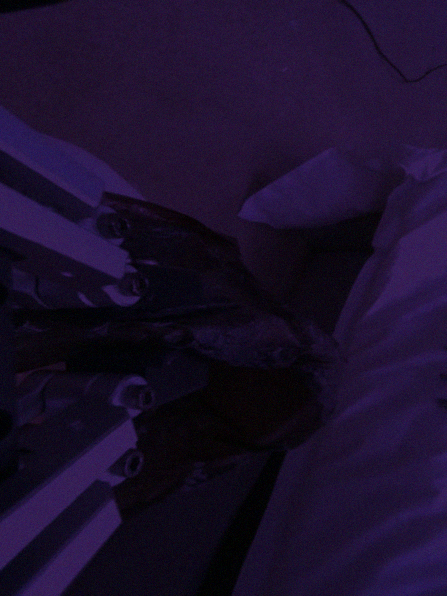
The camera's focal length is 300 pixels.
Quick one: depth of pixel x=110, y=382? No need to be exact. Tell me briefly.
I'd estimate 10 cm.

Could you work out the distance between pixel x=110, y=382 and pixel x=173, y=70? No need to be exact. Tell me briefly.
About 75 cm apart.

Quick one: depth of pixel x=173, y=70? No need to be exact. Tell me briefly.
Roughly 65 cm.

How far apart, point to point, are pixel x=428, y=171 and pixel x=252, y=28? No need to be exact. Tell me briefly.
About 51 cm.

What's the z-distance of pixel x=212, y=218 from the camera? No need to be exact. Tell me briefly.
It's 75 cm away.

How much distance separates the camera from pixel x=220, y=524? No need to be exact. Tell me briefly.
Depth: 62 cm.

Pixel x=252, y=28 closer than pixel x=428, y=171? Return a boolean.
false

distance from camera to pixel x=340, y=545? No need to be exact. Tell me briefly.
Looks like 46 cm.

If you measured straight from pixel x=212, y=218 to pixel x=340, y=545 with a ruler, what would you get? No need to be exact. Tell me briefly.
About 66 cm.

